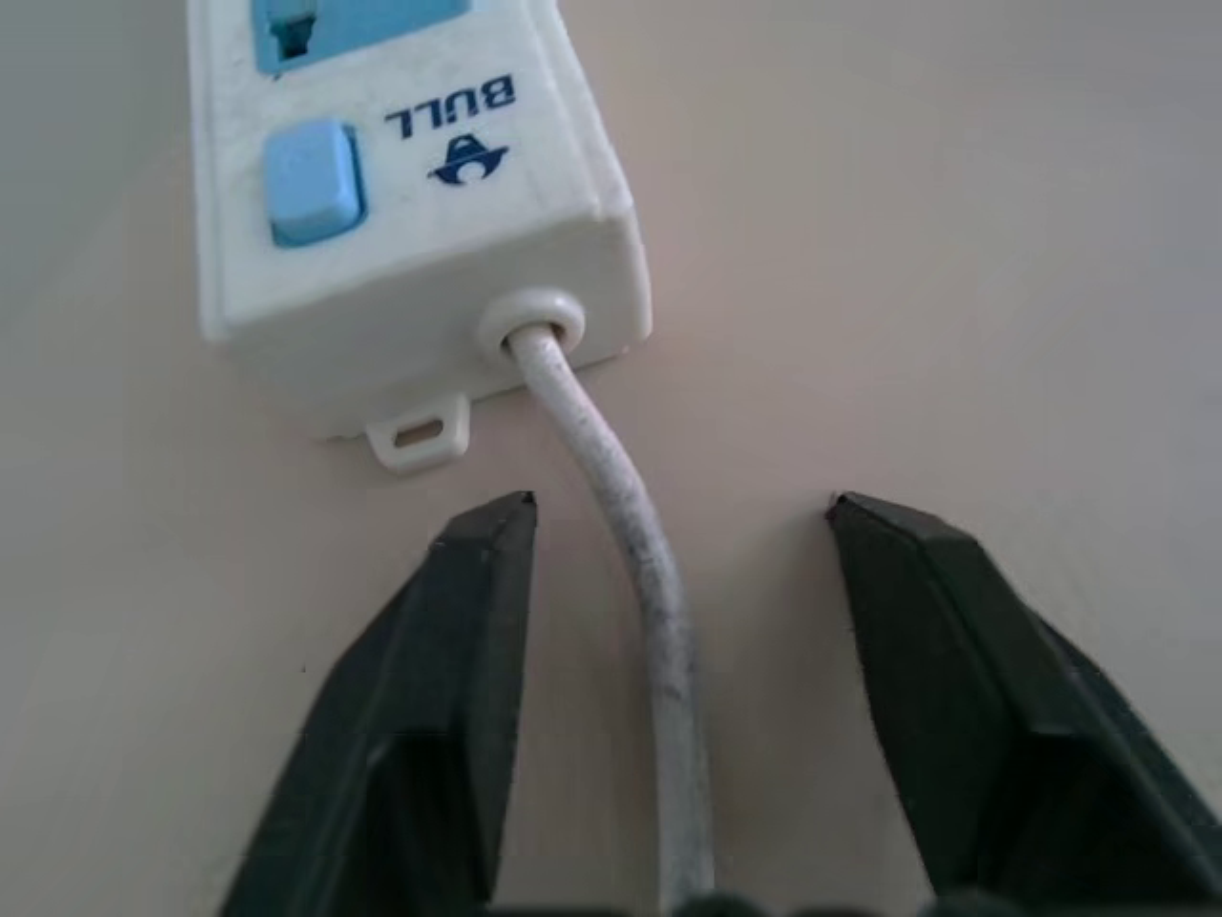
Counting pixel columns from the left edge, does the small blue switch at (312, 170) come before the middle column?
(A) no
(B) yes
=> (B) yes
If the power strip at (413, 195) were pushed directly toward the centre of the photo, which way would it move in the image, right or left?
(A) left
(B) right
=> (B) right
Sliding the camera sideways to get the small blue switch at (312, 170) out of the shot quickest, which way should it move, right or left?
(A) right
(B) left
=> (A) right
